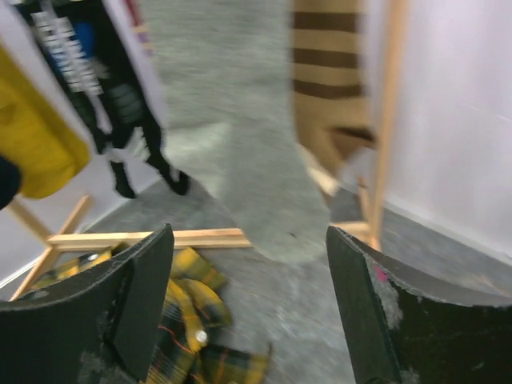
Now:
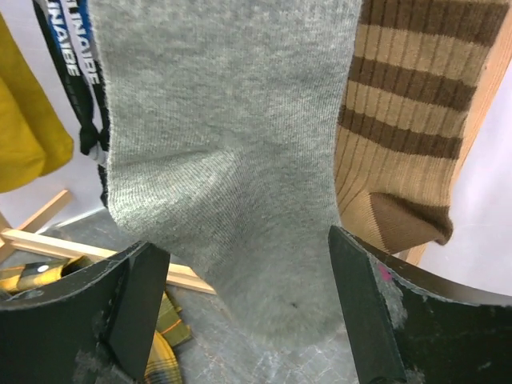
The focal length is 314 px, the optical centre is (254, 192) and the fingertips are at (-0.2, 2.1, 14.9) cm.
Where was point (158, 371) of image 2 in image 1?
[208, 305]
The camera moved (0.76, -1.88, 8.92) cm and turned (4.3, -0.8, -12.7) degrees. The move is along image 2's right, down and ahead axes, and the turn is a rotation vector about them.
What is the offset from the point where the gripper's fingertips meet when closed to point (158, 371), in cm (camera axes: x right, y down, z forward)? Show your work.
In image 1: (208, 305)
Lens distortion: small
Without the rotation = (208, 305) rotated by (-4.3, 0.8, 12.7) degrees = (184, 319)
Disparity in y = 319 − 371 = -52 px
Pixels from centre = 319 − 192 = 127 px
Depth = (focal length × move down − pixels from centre × move ahead) ÷ disparity = (314 × (-1.88) − 127 × 8.92) ÷ (-52) = (-590.32 − 1132.84) ÷ (-52) = -1723.16 ÷ (-52) = 33.1 cm
Right of the camera ≈ -10.3 cm
Down from the camera ≈ 19.1 cm
Offset = (right, down, depth) − fingertips = (-10.3, 19.1, 33.1) − (-0.2, 2.1, 14.9) = (-10.1, 17.0, 18.2) cm
Between the fingers? no
